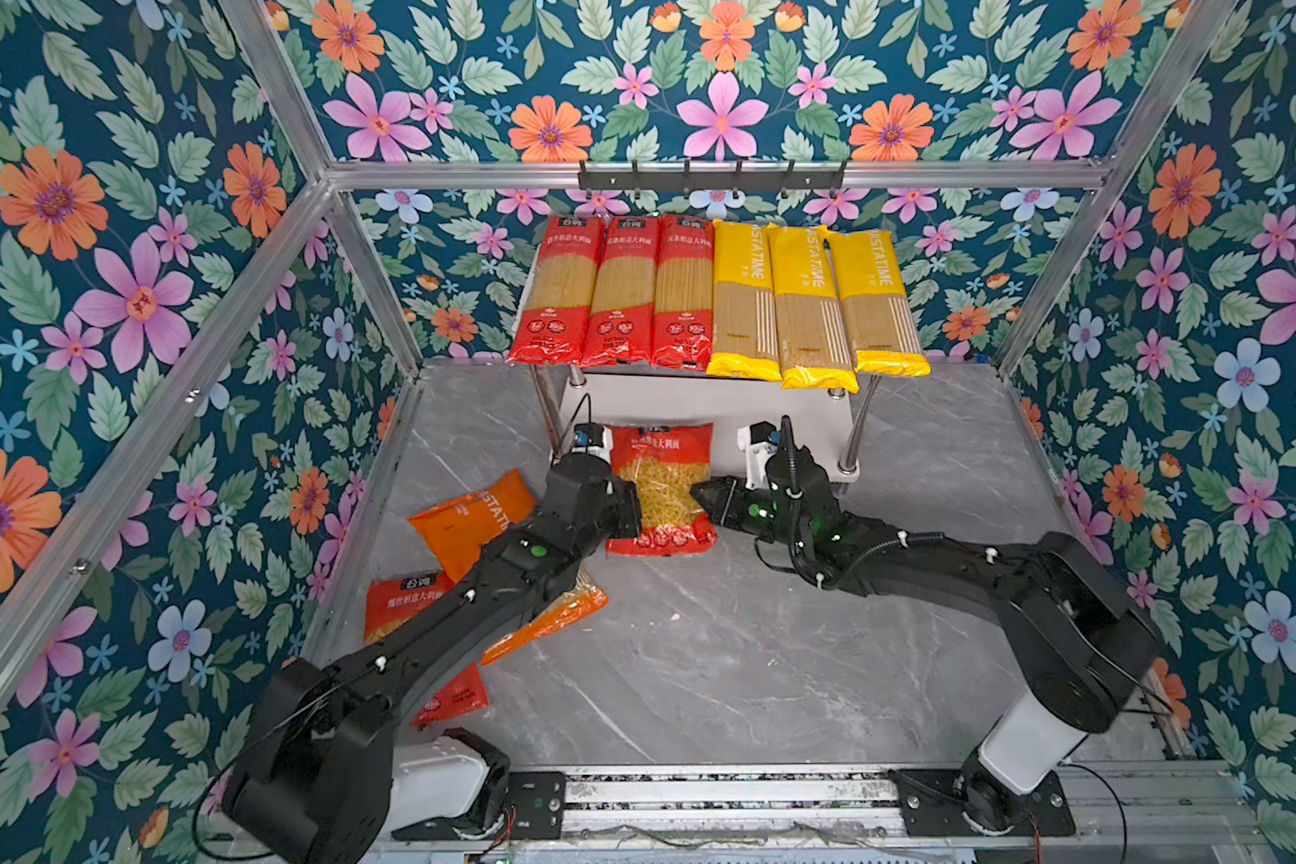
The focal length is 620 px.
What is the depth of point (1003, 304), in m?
1.17
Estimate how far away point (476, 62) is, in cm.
83.6
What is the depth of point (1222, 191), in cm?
77.5
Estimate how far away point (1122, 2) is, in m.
0.78
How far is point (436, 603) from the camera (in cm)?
53.2
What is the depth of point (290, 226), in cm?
86.2
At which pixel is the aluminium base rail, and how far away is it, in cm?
(656, 801), 77.2 cm
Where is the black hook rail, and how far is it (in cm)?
(636, 181), 93.5 cm
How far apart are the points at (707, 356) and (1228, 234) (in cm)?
66.4
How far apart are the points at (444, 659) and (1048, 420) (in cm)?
109.7
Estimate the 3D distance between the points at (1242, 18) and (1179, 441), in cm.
52.4
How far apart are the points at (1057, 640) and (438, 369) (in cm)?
111.7
